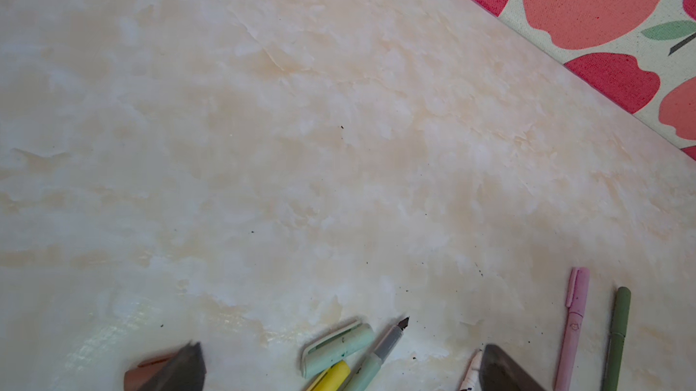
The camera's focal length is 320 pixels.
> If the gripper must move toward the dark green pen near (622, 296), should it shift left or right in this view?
right
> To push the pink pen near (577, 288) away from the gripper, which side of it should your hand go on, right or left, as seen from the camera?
left
